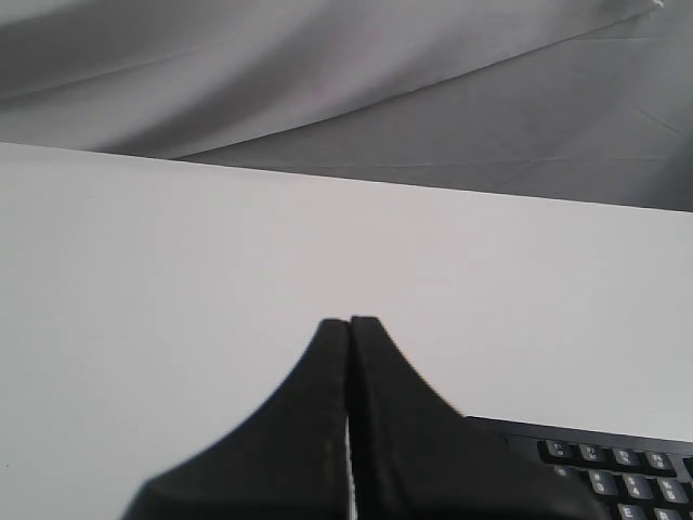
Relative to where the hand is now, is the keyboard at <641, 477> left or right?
right
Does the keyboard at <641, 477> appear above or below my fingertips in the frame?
below
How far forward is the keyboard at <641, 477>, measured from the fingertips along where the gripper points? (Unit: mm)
123
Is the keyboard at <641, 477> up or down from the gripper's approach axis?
down
